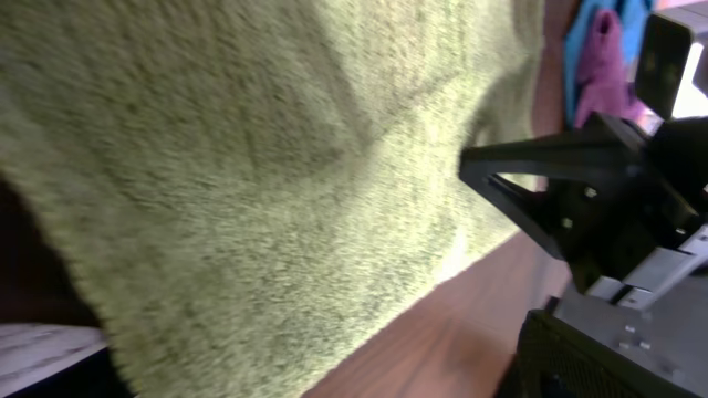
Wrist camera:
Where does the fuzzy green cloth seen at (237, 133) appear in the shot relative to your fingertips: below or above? Above
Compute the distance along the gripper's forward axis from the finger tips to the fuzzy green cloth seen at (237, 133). 0.021 m
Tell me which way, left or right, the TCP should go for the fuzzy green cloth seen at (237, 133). Left
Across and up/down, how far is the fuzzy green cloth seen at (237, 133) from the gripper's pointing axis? Left: 0.030 m, up: 0.047 m
